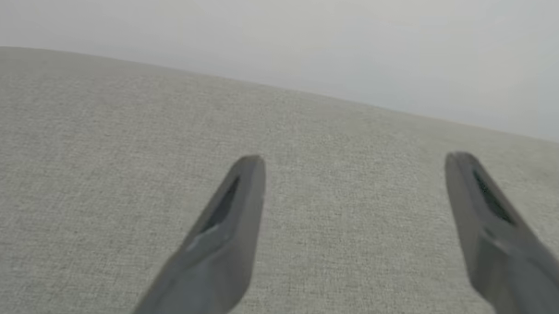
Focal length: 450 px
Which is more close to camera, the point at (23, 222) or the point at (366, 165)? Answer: the point at (23, 222)
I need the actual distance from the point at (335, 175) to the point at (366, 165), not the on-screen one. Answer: approx. 3.0 cm
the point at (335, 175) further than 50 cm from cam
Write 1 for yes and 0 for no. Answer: 0
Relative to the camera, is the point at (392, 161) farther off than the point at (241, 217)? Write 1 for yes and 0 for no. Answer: 1
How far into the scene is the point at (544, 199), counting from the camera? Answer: approx. 35.0 cm
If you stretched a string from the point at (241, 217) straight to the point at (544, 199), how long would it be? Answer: approx. 33.8 cm
